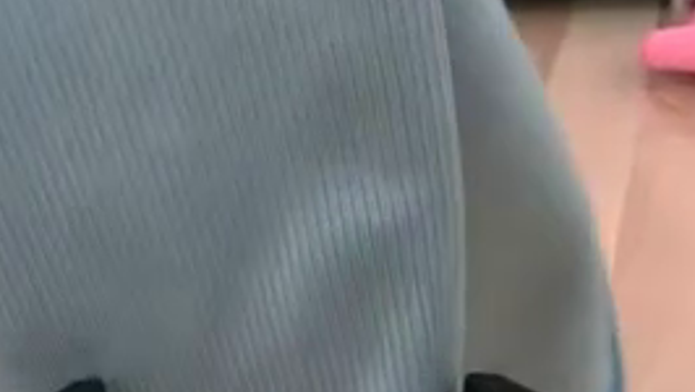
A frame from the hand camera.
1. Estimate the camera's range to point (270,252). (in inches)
4.2 in
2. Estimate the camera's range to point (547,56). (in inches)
18.8 in
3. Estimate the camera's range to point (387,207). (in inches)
4.2 in
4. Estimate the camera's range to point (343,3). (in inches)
4.0 in
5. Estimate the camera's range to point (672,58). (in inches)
16.8 in
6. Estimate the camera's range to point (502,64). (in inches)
4.5 in
